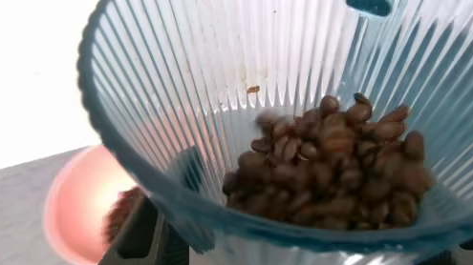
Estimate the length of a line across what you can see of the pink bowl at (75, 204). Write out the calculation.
Actual size ~ 6.3 cm
Edge pixels: (51, 187), (107, 214)
Size in pixels = sqrt((107 - 51)**2 + (214 - 187)**2) = 62 px
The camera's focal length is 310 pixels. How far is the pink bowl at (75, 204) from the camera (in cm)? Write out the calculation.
Distance from the camera = focal length * actual size / size in pixels = 310 * 6.3 / 62 = 31.5 cm
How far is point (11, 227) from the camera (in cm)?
37.1
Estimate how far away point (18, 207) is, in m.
0.384
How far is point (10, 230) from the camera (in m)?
0.369
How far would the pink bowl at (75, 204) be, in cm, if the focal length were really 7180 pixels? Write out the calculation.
Distance from the camera = focal length * actual size / size in pixels = 7180 * 6.3 / 62 = 729.6 cm
